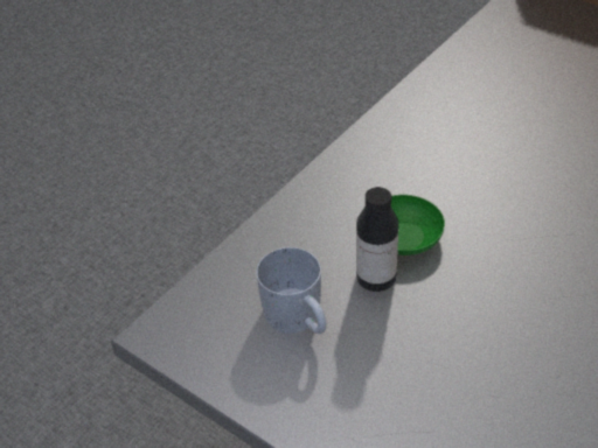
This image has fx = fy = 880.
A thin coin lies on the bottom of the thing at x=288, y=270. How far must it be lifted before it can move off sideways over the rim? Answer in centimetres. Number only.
7

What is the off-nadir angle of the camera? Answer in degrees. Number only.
46

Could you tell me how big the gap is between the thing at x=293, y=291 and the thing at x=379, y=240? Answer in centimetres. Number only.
5

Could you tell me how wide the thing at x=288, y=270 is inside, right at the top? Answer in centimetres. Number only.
7

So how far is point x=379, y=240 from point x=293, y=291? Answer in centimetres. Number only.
13

